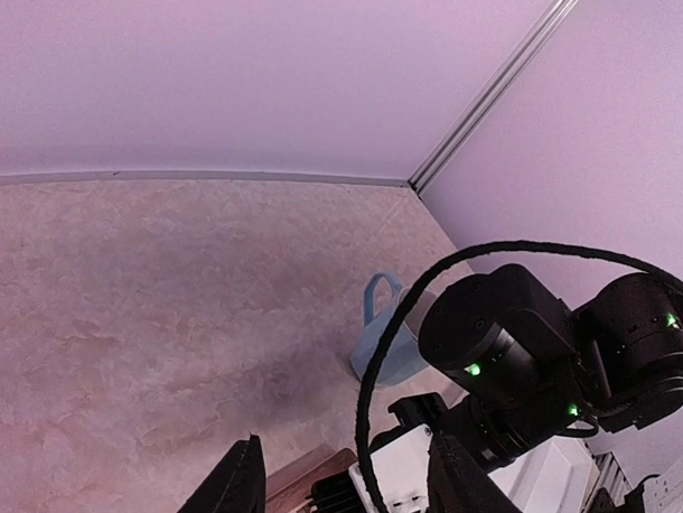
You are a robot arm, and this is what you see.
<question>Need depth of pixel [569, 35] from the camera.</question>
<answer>Approximately 23.8 inches</answer>
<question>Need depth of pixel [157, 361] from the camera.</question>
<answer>Approximately 13.1 inches</answer>
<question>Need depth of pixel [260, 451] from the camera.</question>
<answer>Approximately 3.7 inches</answer>
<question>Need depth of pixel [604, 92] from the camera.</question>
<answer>Approximately 22.9 inches</answer>
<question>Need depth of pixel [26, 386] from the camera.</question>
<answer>Approximately 9.6 inches</answer>
